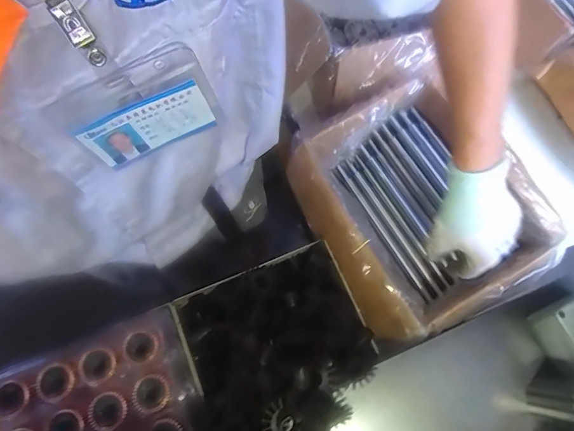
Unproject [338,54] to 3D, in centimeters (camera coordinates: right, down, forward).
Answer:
(6.6, -20.8, 53.1)

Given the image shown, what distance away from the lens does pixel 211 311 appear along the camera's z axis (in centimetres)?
50.3

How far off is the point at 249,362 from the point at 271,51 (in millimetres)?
317

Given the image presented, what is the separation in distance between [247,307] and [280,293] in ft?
0.139

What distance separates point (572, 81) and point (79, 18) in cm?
67.7

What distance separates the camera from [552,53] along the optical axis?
0.626 m

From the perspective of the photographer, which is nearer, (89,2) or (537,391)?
(89,2)

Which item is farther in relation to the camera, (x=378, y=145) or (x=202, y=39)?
(x=378, y=145)

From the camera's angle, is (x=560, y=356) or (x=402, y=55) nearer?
(x=560, y=356)

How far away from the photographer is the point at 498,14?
33.3cm

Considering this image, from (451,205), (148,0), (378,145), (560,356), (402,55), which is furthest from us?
(378,145)

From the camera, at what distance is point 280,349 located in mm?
456

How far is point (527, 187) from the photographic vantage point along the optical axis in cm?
51.9

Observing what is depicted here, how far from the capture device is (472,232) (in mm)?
405

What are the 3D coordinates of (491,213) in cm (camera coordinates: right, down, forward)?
(19.9, -0.2, 40.1)

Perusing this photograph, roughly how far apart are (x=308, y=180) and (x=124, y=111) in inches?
11.89

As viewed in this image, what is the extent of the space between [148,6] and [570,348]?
19.62 inches

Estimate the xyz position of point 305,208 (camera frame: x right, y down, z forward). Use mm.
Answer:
(25, -10, 571)

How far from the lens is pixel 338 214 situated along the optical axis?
1.674ft

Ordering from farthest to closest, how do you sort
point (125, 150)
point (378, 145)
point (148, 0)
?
1. point (378, 145)
2. point (125, 150)
3. point (148, 0)

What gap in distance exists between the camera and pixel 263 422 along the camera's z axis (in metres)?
0.414

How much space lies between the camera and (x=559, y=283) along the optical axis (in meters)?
0.489

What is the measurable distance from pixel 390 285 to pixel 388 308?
2.8 cm
